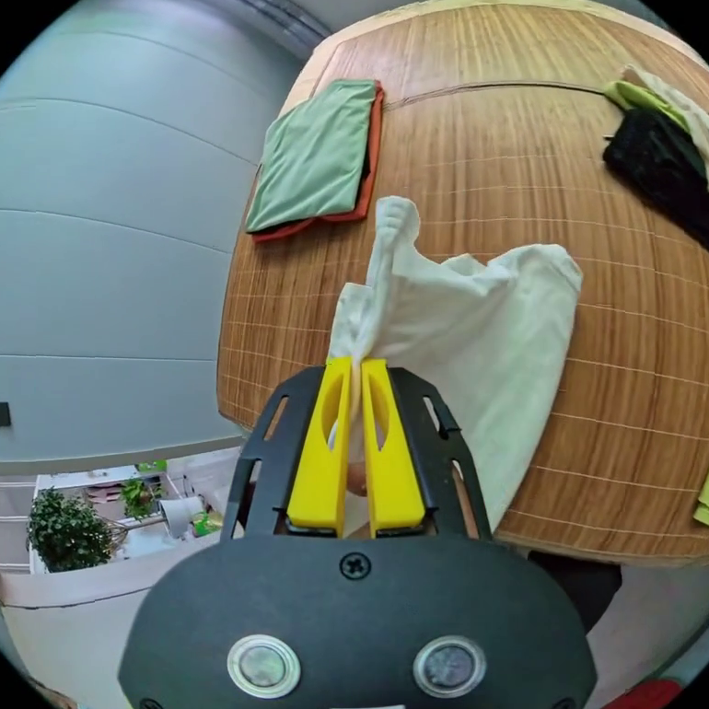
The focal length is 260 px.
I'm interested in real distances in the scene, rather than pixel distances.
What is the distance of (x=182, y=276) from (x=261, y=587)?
117.9cm

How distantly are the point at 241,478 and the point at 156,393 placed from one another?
3.705 ft

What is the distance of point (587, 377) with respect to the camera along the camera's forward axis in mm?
198

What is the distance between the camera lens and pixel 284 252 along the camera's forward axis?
1.567 ft

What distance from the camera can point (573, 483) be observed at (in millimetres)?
190

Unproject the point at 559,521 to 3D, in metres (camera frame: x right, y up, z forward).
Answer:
(0.227, -0.180, 0.188)

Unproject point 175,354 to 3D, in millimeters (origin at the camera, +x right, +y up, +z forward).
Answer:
(-750, 9, 929)

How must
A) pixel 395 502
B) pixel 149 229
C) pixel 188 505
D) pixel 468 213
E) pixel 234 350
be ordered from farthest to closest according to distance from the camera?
pixel 188 505, pixel 149 229, pixel 234 350, pixel 468 213, pixel 395 502

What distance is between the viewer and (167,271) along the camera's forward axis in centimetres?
85.2

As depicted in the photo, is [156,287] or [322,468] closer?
[322,468]

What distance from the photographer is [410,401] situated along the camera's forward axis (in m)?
0.09

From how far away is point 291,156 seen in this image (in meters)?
0.42

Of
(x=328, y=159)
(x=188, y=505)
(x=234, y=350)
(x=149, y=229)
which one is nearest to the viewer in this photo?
(x=328, y=159)

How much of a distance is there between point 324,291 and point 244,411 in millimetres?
303

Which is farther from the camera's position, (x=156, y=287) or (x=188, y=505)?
(x=188, y=505)

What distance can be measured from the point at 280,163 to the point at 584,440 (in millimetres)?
656

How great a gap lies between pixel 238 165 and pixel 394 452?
1.43 meters

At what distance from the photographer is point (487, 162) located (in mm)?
269

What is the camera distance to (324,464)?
0.232 ft

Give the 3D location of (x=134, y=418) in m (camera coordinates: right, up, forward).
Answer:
(-0.891, -0.240, 0.794)

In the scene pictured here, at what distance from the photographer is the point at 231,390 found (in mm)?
538

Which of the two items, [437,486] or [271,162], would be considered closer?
[437,486]

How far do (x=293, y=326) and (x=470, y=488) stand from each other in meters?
0.42
